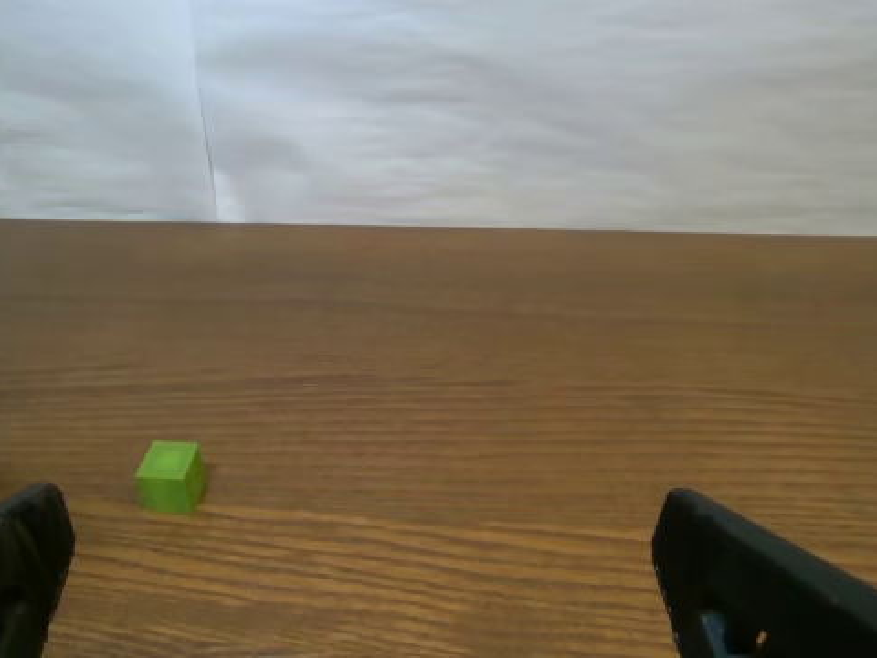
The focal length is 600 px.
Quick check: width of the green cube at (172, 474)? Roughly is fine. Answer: approximately 3 centimeters
